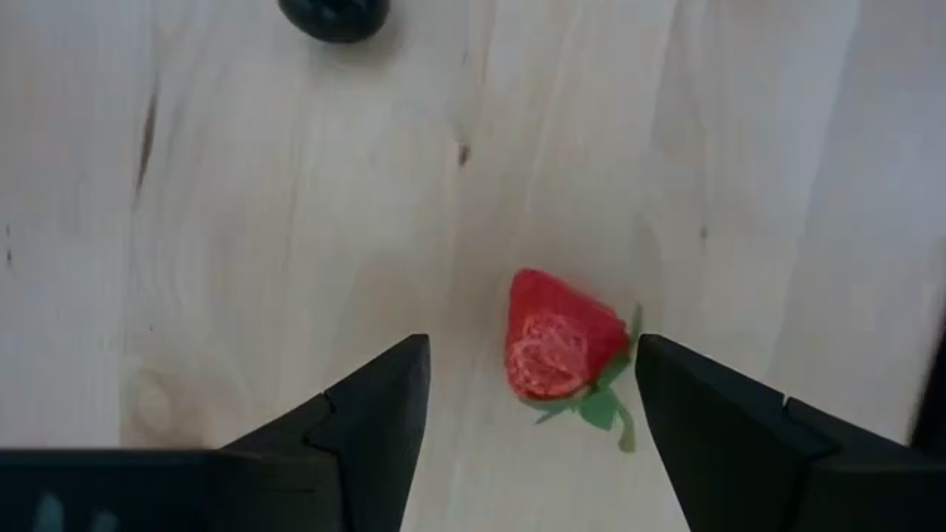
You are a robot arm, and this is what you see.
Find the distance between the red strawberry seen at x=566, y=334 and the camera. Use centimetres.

11.1 cm

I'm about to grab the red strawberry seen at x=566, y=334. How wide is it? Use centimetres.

3.0 cm

